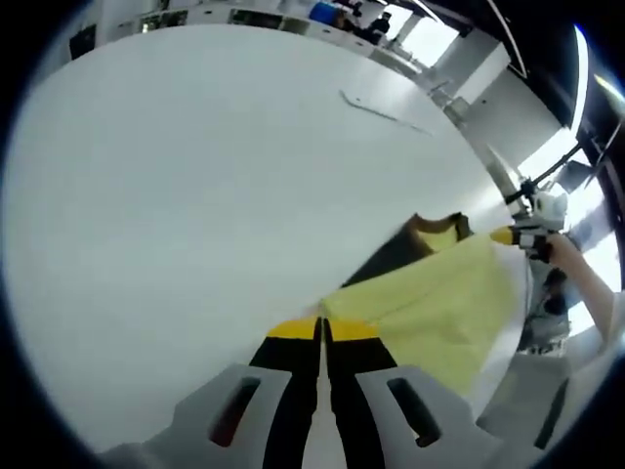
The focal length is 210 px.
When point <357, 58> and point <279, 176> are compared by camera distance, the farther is point <357, 58>.
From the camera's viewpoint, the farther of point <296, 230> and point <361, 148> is point <361, 148>.
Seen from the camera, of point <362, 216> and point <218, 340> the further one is point <362, 216>.
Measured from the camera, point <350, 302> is 5.5 inches away.
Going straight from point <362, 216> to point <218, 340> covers 6.5 inches.
